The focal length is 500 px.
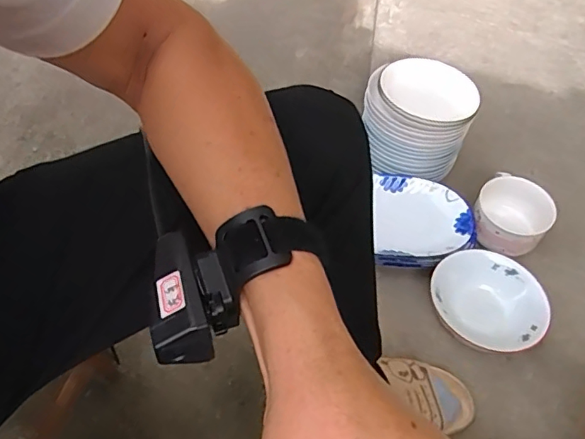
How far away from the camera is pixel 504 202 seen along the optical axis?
95.3cm

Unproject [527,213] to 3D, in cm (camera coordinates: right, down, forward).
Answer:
(42.5, -1.1, 93.0)

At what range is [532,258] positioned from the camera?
951 mm

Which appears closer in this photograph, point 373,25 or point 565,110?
point 565,110

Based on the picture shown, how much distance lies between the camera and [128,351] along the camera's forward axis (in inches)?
33.55

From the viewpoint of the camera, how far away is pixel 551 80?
1304 millimetres

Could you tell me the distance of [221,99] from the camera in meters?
0.30

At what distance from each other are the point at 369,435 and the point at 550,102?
1.28 meters

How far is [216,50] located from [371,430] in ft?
0.79

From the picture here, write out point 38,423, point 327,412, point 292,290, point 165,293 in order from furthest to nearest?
point 38,423
point 165,293
point 292,290
point 327,412

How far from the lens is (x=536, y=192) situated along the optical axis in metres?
0.93

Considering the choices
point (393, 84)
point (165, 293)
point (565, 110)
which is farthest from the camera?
point (565, 110)

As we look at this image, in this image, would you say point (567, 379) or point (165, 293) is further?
point (567, 379)

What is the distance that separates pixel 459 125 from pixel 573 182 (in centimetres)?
33.9

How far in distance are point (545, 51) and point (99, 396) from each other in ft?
4.46

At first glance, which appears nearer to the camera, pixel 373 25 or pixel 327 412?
pixel 327 412

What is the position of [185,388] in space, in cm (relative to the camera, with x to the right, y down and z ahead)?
(-17.9, 28.0, 83.3)

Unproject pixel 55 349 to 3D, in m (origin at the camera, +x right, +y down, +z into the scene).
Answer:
(-0.215, 0.117, 0.449)

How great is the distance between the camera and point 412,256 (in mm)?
856

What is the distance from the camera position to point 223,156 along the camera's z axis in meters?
0.28

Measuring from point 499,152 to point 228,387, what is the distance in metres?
0.74

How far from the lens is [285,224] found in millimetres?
256

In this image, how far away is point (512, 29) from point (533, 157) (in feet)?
1.78
